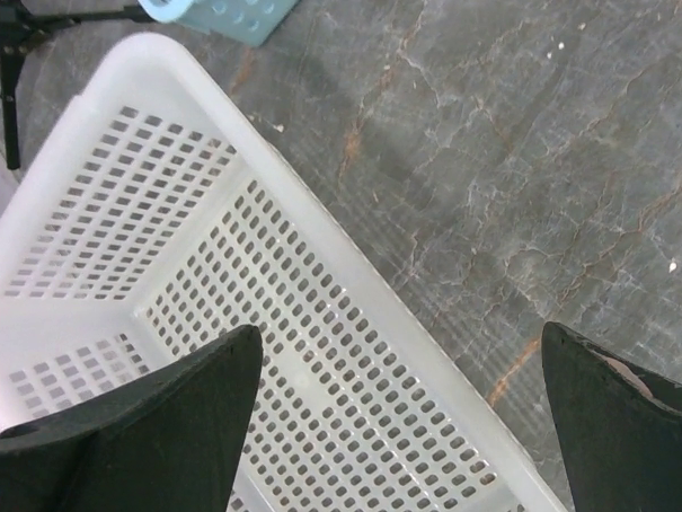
Prompt: Gripper needs to go left or right to reach the white basket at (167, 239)?
A) right B) left
Response: B

Prompt: What is the forward (approach-axis) distance from the jaw tips to the white basket?
A) 16.3 cm B) 2.1 cm C) 4.2 cm D) 8.2 cm
Response: A

